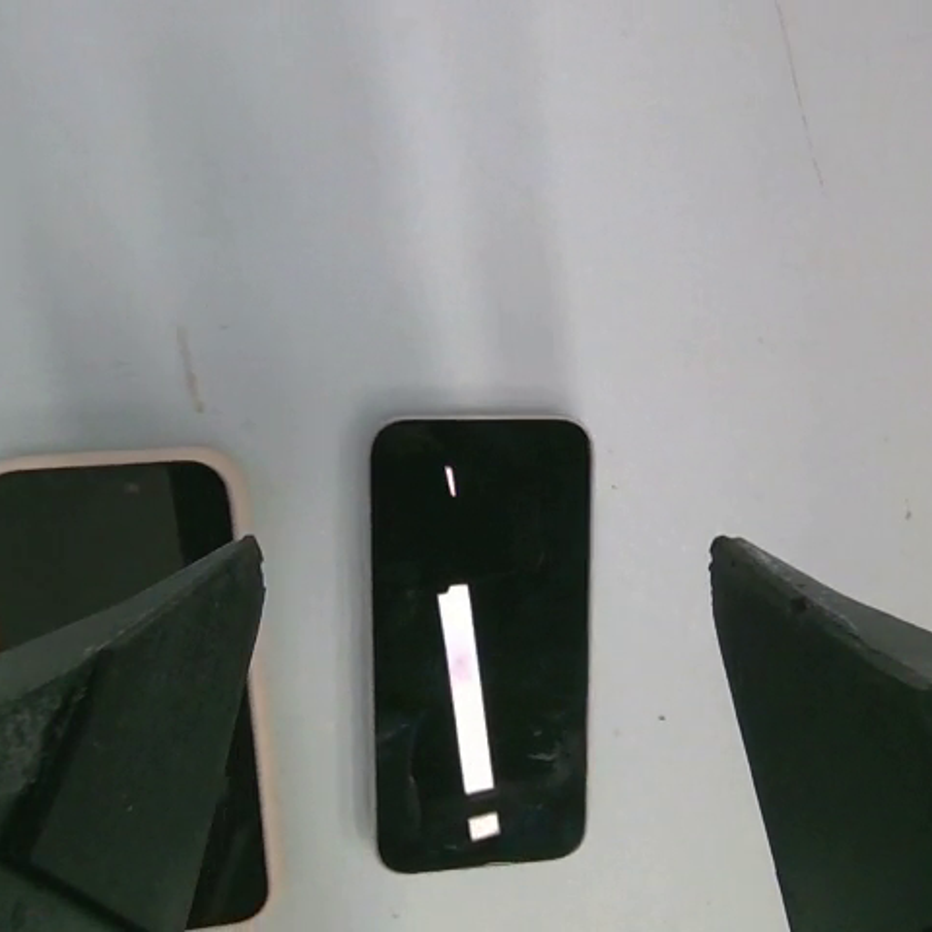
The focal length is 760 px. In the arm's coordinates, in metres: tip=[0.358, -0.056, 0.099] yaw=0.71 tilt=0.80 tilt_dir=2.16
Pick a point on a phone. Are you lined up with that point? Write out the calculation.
Phone: pixel (480, 499)
Going straight down, the gripper lands at: (454, 509)
Gap right in the image ≈ 0.008 m
Gap up in the image ≈ 0.003 m
Image right, in the arm's axes = (cos(yaw), sin(yaw)) = (cos(0.71), sin(0.71)) = (0.758, 0.652)
Image up, in the arm's axes = (-sin(yaw), cos(yaw)) = (-0.652, 0.758)
Move = gap right × image right + gap up × image up = 0.008 × (0.758, 0.652) + 0.003 × (-0.652, 0.758) = (0.004, 0.007) m
Target = tip + move = (0.358, -0.056) + (0.004, 0.007) = (0.362, -0.049) m
Distance to move = √(0.004² + 0.007²) = 0.008 m
Lined up (within 0.02 m)? 0.008 < 0.02, so yes
